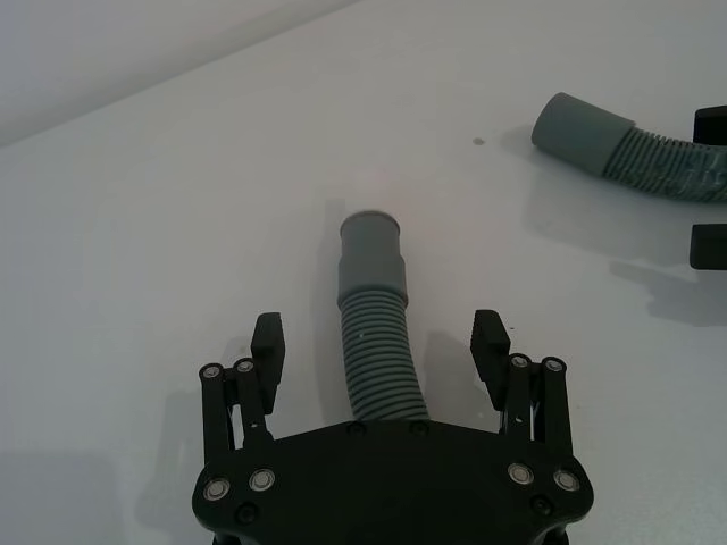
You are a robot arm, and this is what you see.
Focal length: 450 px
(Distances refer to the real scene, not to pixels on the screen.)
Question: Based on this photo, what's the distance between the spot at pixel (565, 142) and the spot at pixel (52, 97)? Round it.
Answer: 26 centimetres

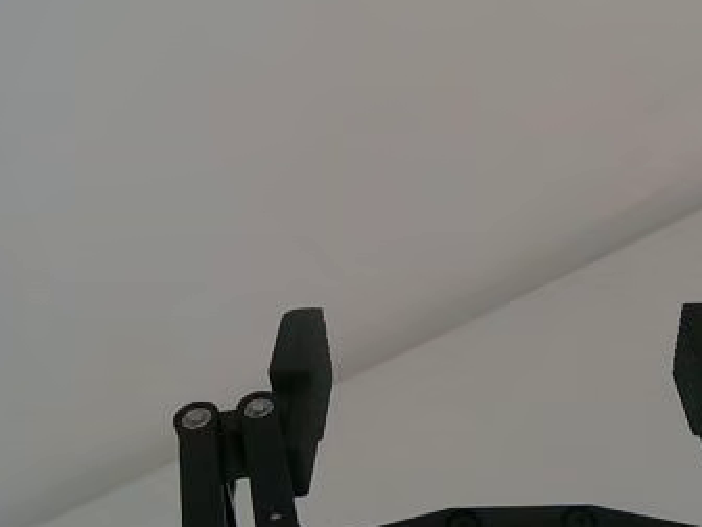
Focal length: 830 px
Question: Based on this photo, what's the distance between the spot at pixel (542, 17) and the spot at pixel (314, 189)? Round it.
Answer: 12 centimetres

